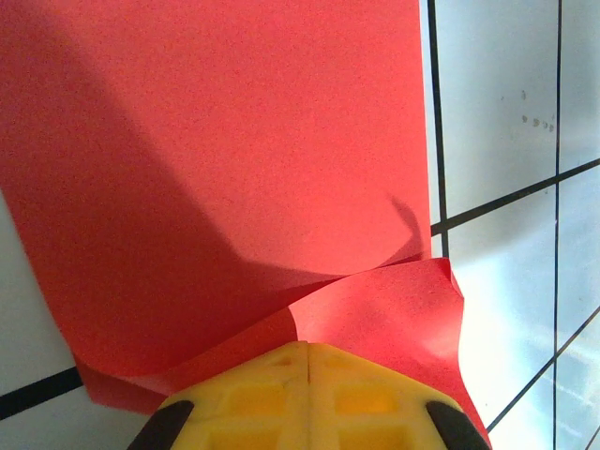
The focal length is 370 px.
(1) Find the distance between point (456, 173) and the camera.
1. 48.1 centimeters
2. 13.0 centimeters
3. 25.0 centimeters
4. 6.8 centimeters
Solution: 2. 13.0 centimeters
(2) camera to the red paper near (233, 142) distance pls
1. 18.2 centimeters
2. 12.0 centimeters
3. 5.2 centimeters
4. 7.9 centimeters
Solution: 4. 7.9 centimeters
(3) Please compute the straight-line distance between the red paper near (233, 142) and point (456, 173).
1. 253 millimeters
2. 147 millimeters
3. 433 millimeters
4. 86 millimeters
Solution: 4. 86 millimeters
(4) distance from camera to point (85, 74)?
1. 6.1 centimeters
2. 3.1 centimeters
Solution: 1. 6.1 centimeters
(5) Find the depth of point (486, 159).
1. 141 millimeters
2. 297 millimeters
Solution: 1. 141 millimeters
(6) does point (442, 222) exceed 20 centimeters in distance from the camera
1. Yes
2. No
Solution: 2. No
